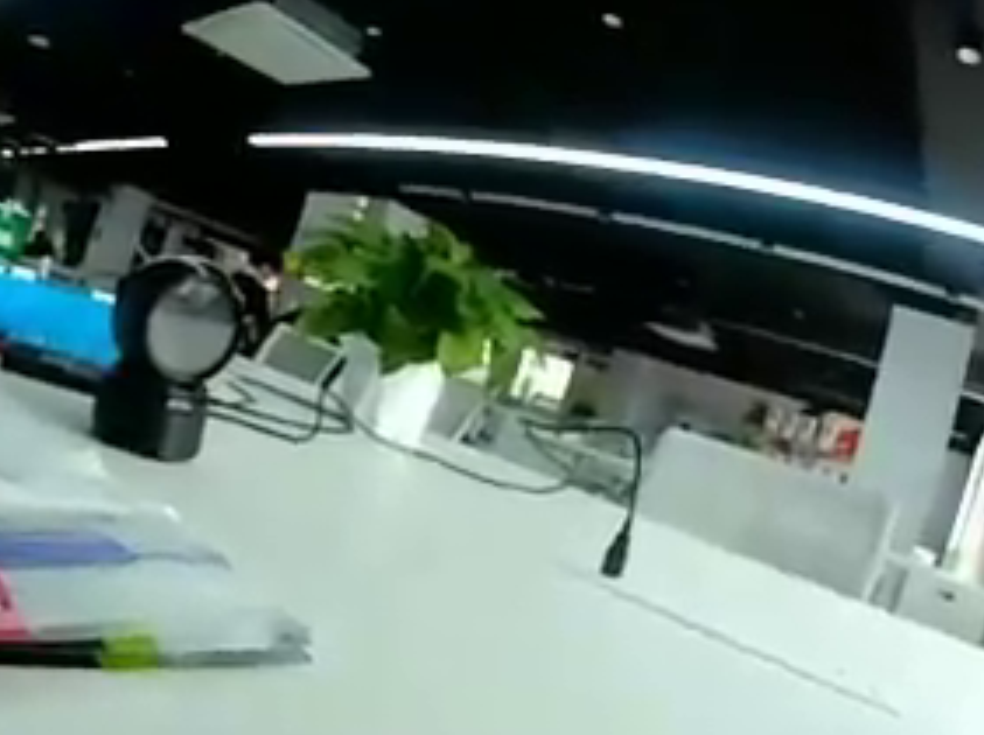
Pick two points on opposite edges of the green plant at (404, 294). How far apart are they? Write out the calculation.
True size: about 34.5 cm
Edge pixels: (301, 243), (521, 353)
Size in the image = sqrt((521 - 301)^2 + (353 - 243)^2) = 246 px
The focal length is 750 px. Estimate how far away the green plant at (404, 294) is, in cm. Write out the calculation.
Depth = focal length * true size / size in the image = 750 * 34.5 / 246 = 105.2 cm
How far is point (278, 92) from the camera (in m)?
4.768
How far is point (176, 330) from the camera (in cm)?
47.3
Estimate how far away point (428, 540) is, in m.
0.502
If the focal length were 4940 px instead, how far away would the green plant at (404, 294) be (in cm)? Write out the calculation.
Depth = focal length * true size / size in the image = 4940 * 34.5 / 246 = 692.8 cm
